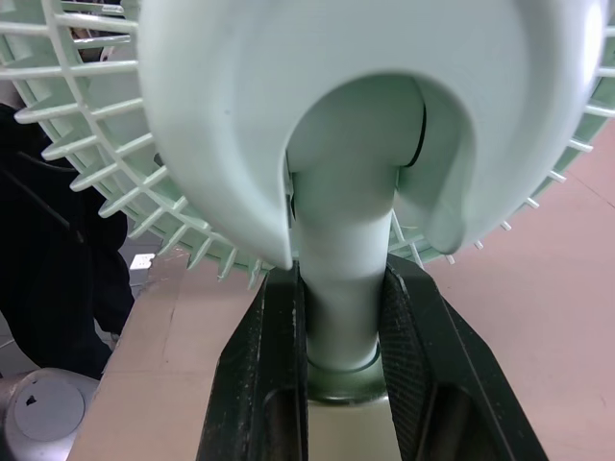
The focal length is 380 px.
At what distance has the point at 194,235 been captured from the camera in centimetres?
8.7

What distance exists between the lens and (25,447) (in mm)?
305

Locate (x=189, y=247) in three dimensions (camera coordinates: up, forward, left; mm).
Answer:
(-4, 89, 27)

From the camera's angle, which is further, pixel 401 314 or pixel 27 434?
pixel 27 434

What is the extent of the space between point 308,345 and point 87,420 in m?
0.17

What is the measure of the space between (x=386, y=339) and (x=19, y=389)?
386 millimetres

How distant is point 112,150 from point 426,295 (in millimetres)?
66

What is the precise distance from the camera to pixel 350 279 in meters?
0.07

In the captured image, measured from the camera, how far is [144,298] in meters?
0.26

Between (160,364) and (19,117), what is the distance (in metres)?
0.18

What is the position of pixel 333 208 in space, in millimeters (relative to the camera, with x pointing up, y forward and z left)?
(4, 64, -5)

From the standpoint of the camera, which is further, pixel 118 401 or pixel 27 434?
pixel 27 434

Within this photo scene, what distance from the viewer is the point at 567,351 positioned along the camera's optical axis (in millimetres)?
207

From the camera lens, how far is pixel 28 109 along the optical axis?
71 mm

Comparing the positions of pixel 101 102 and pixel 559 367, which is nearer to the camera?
pixel 101 102

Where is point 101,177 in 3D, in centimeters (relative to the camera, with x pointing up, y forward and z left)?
(1.1, 7.5, 4.1)

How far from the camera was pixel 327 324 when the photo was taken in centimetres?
8.1

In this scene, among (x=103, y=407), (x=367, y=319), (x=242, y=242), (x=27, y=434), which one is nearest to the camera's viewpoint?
(x=242, y=242)

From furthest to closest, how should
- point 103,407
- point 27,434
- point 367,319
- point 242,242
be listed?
point 27,434, point 103,407, point 367,319, point 242,242

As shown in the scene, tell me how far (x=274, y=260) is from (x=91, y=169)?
0.04 meters

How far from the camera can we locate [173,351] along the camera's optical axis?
0.22 m

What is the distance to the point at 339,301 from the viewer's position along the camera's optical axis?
0.08 meters

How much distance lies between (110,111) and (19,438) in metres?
0.36
